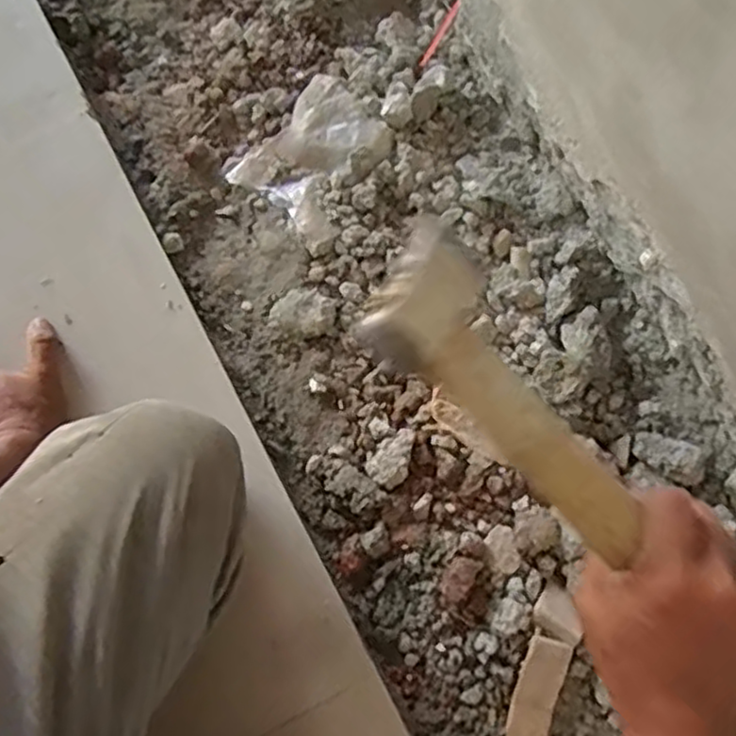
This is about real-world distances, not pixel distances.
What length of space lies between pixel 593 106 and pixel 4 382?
19.77 inches

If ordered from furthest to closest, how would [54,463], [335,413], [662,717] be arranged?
[335,413] > [54,463] > [662,717]

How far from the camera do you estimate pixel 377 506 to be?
1.931ft

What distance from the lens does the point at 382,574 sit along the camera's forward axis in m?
0.58

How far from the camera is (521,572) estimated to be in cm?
58.1

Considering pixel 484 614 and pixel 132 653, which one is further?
pixel 484 614

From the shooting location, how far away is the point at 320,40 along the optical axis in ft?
2.20

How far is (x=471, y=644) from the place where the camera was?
57.6 centimetres

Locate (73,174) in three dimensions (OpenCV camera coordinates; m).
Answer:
(-0.265, -0.174, 0.630)

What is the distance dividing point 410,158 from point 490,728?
484 mm

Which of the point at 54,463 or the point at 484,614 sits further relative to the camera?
the point at 484,614

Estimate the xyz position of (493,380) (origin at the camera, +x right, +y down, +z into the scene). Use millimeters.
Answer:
(58, 6, 325)

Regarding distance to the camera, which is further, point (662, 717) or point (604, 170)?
point (604, 170)

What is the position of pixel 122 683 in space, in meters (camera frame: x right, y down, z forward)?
(-0.146, 0.187, 0.420)

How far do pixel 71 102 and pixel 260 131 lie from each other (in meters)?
0.17

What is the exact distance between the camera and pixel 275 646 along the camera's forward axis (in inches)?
21.94

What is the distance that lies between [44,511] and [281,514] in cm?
18.8

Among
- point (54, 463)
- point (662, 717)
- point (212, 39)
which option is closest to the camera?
point (662, 717)

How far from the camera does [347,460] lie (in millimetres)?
602

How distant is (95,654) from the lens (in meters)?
0.41

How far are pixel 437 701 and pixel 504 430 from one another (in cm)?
34.3

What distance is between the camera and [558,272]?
23.69 inches

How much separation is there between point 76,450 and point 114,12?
46.7 cm
